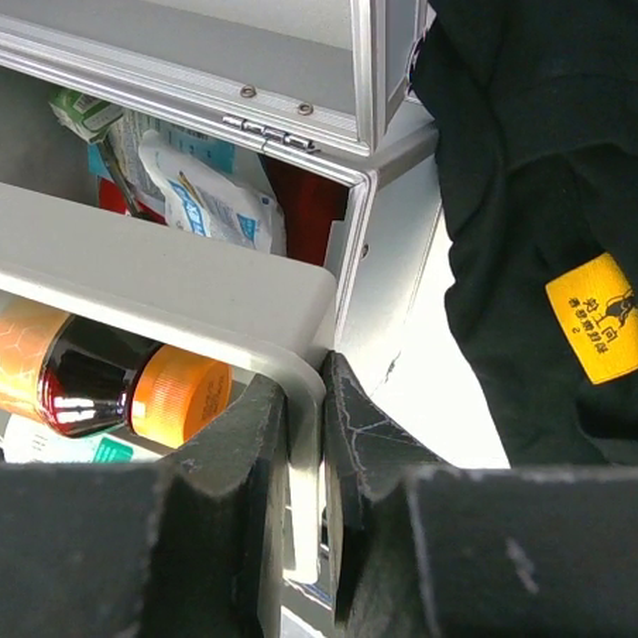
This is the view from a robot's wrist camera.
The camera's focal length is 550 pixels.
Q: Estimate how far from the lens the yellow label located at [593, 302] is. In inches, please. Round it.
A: approximately 9 in
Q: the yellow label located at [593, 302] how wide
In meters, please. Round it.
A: approximately 0.03 m
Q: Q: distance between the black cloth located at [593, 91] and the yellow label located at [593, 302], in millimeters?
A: approximately 79 mm
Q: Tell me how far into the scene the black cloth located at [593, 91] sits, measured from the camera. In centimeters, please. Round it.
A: approximately 20 cm
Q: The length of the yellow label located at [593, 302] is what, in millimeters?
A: approximately 44 mm
